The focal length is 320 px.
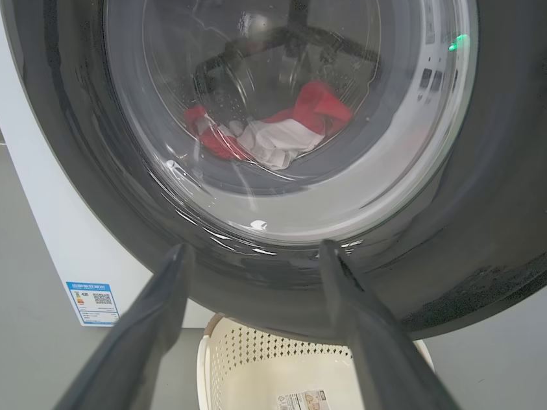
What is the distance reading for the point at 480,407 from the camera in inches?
20.14

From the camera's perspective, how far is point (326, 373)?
1.726 ft

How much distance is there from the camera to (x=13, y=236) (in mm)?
710

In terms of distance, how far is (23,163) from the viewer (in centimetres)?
34.8

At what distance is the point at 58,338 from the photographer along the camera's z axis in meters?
0.535

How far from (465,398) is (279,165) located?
19.06 inches

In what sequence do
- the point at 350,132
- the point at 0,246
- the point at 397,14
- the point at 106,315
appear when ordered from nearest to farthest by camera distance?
the point at 397,14
the point at 350,132
the point at 106,315
the point at 0,246

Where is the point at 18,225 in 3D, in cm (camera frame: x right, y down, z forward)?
(-61.3, 5.0, 73.8)

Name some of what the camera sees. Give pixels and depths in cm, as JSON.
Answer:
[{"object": "clothes", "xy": [272, 132], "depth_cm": 45.4}]

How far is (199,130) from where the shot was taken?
0.423m

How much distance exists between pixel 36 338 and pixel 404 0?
28.50 inches

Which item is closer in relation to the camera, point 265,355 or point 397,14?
point 397,14

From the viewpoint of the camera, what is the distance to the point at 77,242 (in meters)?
0.423

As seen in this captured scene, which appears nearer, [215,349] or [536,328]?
[215,349]

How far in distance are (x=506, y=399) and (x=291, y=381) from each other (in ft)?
1.172

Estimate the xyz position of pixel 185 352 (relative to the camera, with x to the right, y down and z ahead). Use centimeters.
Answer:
(-14.8, 24.8, 53.6)

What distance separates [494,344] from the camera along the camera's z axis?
613 millimetres

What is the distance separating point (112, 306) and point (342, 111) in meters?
0.460
